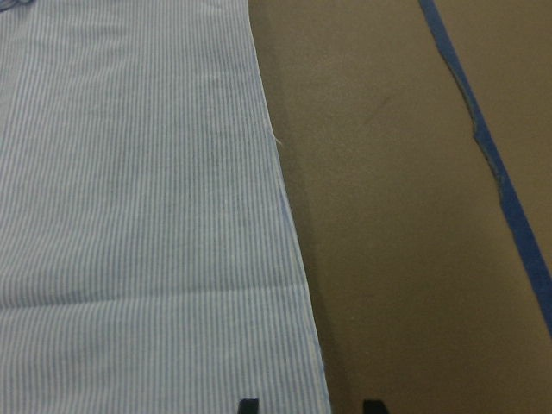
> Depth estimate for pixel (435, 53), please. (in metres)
about 0.244 metres
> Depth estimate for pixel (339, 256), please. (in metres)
about 0.191 metres
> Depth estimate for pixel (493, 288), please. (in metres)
about 0.181 metres
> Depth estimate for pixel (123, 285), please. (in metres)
about 0.189 metres
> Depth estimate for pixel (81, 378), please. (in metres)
about 0.173 metres
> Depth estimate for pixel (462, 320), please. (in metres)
about 0.176 metres
